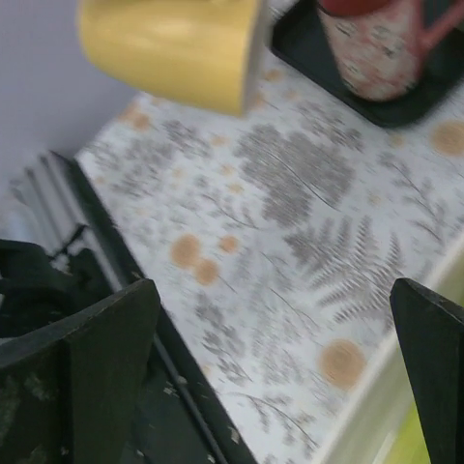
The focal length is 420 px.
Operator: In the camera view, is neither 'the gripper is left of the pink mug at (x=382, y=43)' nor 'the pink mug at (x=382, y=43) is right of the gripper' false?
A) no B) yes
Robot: B)
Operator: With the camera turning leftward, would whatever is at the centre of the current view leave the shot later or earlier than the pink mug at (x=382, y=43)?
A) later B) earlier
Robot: A)
